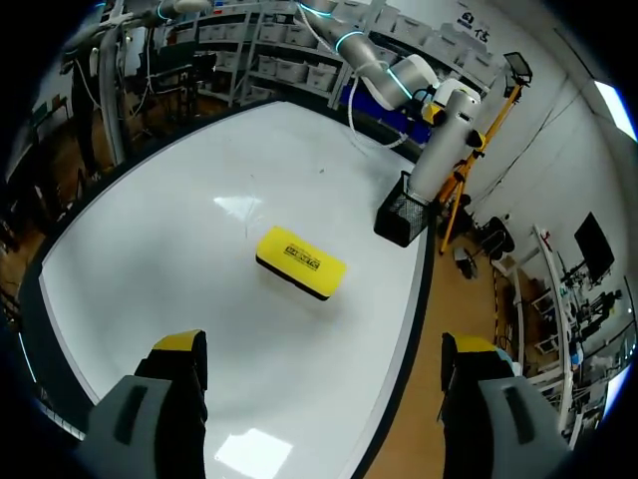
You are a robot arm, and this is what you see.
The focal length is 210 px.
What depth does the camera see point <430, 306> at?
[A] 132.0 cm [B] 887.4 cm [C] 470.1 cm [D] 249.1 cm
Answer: A
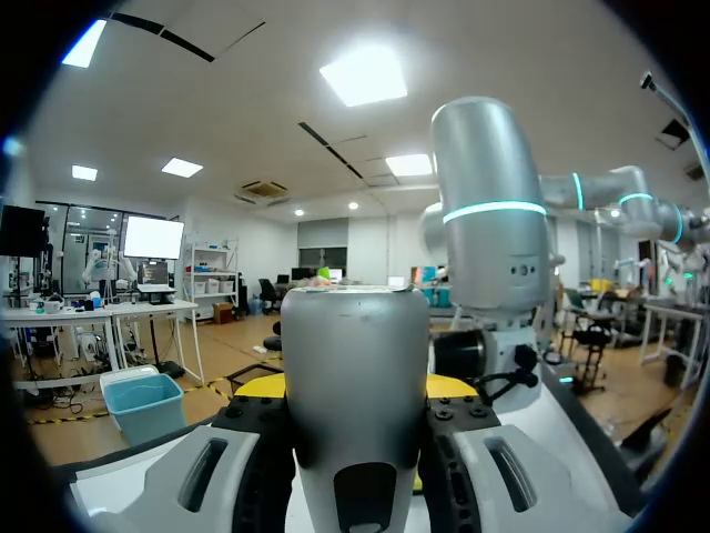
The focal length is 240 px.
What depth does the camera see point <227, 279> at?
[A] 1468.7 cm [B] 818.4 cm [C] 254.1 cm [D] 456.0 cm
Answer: D
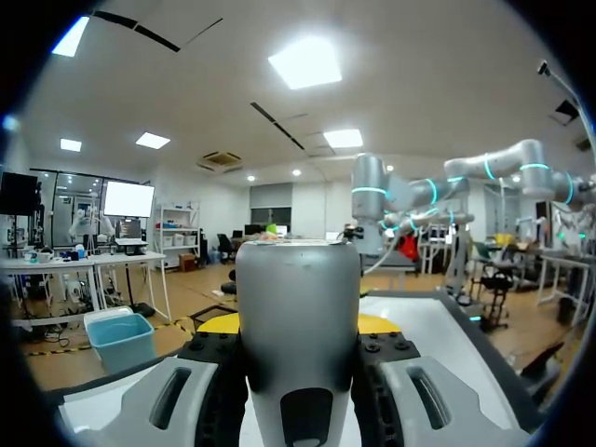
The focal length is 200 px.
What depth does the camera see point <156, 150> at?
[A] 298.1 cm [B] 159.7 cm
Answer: A
